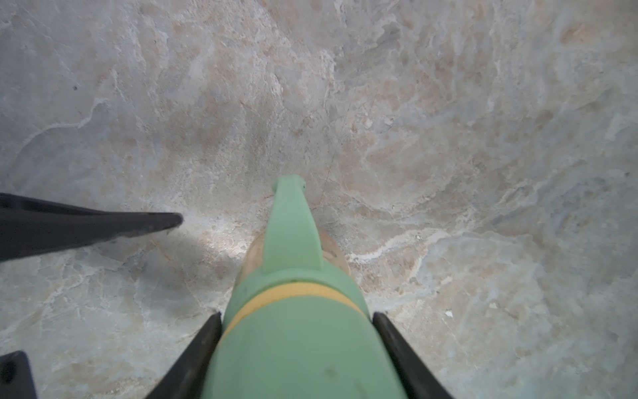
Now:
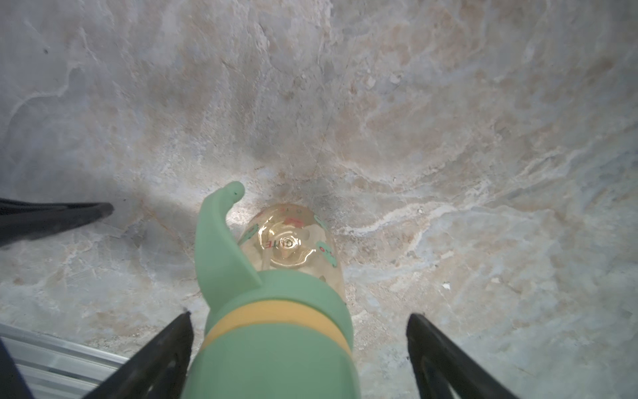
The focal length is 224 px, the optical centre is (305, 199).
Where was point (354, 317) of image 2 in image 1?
hidden
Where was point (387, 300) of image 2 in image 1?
hidden
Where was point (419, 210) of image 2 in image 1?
[417, 237]
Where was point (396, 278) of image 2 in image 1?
[401, 307]
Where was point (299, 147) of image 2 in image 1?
[307, 177]
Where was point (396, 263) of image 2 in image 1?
[400, 291]
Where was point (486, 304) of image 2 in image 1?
[488, 332]
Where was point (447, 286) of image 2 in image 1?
[449, 314]
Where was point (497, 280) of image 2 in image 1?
[495, 306]
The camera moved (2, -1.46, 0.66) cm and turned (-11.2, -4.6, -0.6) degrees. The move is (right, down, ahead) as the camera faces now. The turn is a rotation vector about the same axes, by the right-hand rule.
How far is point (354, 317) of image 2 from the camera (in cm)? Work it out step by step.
In image 1: hidden, so can't triangulate
Depth by eye ≈ 21.0 cm
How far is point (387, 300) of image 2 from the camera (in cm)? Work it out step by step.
In image 1: hidden, so can't triangulate
Depth by eye ≈ 20.5 cm
